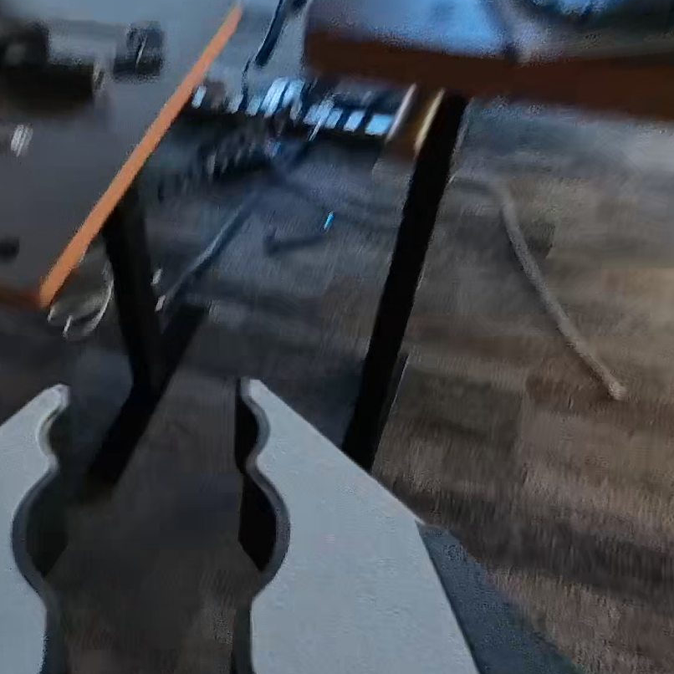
> depth of the point at (184, 23)
Reply in plain English.
It's 1.21 meters away.
> Distance of the point at (533, 192) from the lens? Reply in plain English.
Approximately 2.13 meters.
> Is the point at (382, 367) less than 2 meters away from where the picture was taken? Answer yes or no.
yes
> Which sits in front relative to the camera, the point at (25, 317) or the point at (138, 153)? Reply in plain English.
The closer one is the point at (138, 153).
> Can you tell how far the point at (271, 357) is from the camera? Reply in plain English.
About 1.66 meters.
> The point at (271, 357) is how far from the point at (533, 192)? Reply in plain English.
Somewhere around 0.91 meters.
